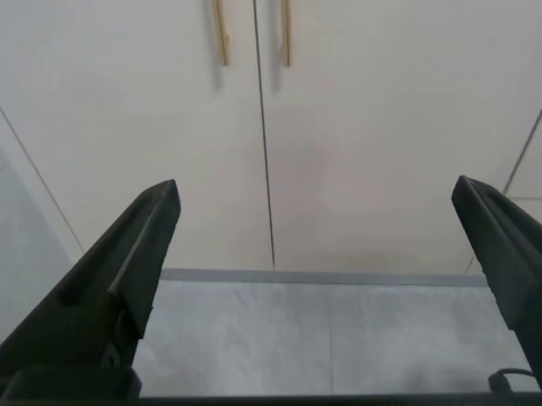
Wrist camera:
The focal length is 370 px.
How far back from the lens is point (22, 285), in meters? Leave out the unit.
0.669

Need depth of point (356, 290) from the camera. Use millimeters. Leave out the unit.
866

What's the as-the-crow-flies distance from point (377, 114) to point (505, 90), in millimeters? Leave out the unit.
166

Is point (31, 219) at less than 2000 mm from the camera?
yes

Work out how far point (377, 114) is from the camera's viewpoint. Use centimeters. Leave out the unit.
50.4

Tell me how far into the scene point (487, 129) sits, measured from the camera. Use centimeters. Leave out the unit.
50.2

